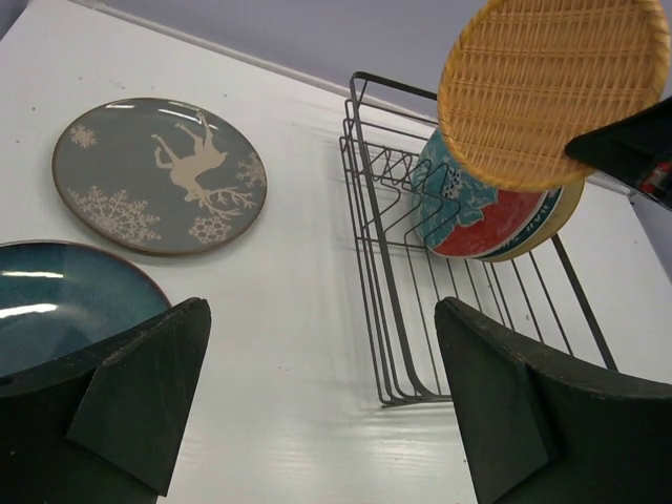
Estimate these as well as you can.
### Would the dark teal plate located at (68, 294) need to be nudged right or left to be horizontally centred in the image?
right

### Imagine sliding the dark teal plate located at (68, 294) to where the tan plate located at (540, 72) is: how far left/right, up/down and forward/back does it go, by the camera's axes? [centimeters]
right 39.6, up 18.5 and back 0.7

### vertically in the picture, does the dark teal plate located at (68, 294) go down or up to reach the grey plate located at (158, 173)?
up

### From the camera's view, does the grey plate located at (158, 173) sit to the right or to the left of the tan plate located at (540, 72)?
left

